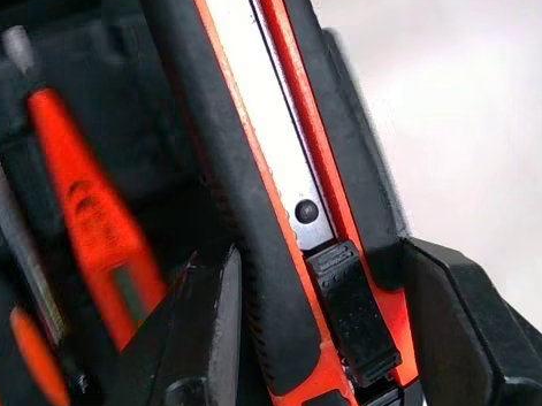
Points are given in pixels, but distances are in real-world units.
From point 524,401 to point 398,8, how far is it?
0.433ft

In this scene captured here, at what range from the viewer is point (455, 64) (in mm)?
155

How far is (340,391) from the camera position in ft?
0.333

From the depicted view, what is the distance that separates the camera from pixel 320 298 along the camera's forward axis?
3.94 inches

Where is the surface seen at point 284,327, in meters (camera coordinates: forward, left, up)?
(0.097, -0.003, -0.027)

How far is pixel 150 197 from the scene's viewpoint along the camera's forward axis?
125mm

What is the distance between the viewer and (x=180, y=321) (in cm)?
7.1

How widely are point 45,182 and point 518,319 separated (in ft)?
0.373

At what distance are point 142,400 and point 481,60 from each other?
0.151 m

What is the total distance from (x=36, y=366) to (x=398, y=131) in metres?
0.126

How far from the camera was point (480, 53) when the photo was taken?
0.156 m

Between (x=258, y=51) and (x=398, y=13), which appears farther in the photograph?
(x=398, y=13)

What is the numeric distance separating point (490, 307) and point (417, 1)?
121 millimetres

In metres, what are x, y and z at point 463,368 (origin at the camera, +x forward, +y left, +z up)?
(0.068, -0.030, -0.026)

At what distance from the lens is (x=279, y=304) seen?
0.317ft

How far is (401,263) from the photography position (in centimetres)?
10.4

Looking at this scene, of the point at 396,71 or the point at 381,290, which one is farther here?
the point at 396,71

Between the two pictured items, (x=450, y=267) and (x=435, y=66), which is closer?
(x=450, y=267)

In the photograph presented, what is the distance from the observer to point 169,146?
0.406ft

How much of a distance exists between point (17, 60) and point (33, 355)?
3.03 inches

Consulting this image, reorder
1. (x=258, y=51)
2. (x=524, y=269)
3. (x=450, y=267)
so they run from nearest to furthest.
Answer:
(x=450, y=267)
(x=258, y=51)
(x=524, y=269)

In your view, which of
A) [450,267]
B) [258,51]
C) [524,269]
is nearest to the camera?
[450,267]

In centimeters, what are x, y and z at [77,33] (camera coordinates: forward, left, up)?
(12.6, 5.2, 4.5)
